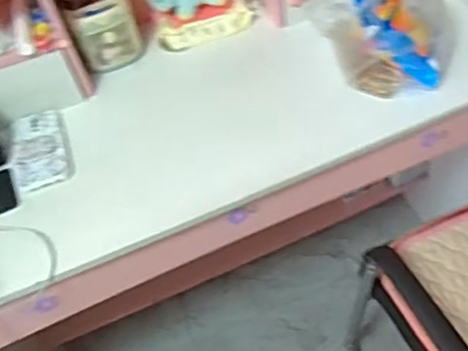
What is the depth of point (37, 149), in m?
0.944
